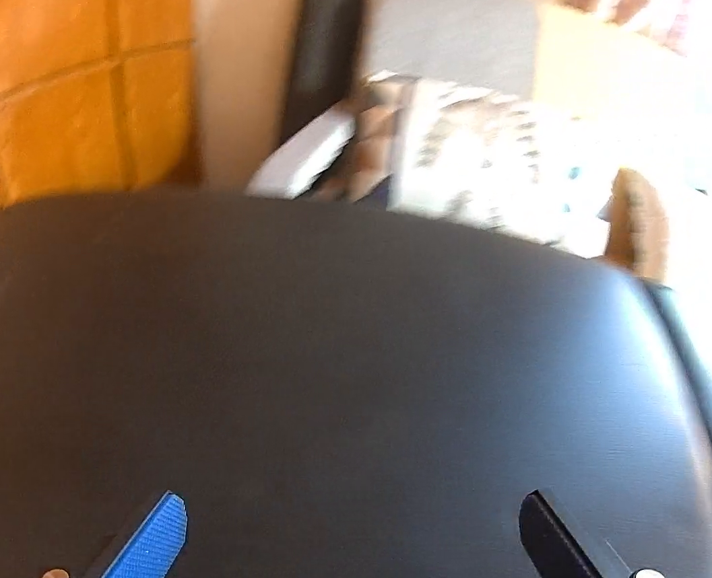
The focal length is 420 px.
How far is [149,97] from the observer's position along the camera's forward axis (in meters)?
0.917

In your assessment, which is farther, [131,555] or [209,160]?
[209,160]

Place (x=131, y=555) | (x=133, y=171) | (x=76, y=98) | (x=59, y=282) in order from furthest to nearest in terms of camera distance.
(x=133, y=171), (x=76, y=98), (x=59, y=282), (x=131, y=555)

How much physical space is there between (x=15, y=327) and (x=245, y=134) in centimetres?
103.8

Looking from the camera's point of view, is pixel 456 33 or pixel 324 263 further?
pixel 456 33

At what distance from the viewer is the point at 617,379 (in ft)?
0.687

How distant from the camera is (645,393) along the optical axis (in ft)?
0.661

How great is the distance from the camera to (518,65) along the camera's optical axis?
0.737 meters

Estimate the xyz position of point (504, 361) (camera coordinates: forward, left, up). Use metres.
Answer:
(0.214, -0.081, -0.038)

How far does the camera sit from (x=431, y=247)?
31.0 centimetres

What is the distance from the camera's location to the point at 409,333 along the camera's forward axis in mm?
227

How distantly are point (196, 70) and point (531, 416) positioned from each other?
4.125 feet

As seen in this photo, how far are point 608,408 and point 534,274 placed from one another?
12.7 cm

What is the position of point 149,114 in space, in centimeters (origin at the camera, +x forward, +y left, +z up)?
(93.6, 53.4, 48.9)

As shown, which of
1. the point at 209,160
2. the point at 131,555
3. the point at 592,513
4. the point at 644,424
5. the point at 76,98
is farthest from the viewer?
the point at 209,160

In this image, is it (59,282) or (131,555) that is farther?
(59,282)

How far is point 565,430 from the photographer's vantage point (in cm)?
17.7

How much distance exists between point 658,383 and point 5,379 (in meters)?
0.406

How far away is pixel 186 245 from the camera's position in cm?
29.4

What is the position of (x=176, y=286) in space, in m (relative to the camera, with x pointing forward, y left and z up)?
(0.253, 0.116, 0.005)

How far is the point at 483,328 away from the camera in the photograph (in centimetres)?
23.6

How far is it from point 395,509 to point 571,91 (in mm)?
906

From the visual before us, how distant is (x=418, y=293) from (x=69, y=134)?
0.844 meters
